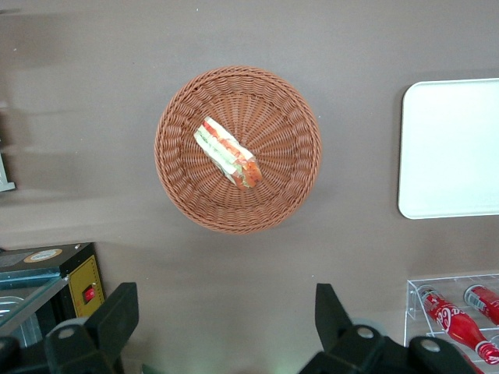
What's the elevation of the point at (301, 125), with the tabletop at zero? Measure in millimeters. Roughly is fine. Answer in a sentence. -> It's 34mm up.
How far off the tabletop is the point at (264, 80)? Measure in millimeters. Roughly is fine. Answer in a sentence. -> Its height is 47mm.
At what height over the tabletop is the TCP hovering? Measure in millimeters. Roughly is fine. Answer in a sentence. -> I'd estimate 441mm.
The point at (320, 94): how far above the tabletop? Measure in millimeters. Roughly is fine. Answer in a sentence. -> Its height is 0mm.
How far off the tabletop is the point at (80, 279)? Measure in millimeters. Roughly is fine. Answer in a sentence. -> It's 78mm up.
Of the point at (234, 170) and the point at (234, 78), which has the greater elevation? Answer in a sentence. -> It's the point at (234, 170).
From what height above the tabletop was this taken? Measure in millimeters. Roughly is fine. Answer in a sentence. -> It's 592mm up.
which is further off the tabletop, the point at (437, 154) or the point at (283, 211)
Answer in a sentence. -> It's the point at (283, 211).
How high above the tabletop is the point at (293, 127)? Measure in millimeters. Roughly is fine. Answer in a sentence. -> Its height is 19mm.
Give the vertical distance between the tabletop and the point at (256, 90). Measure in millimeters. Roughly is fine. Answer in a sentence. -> It's 23mm up.
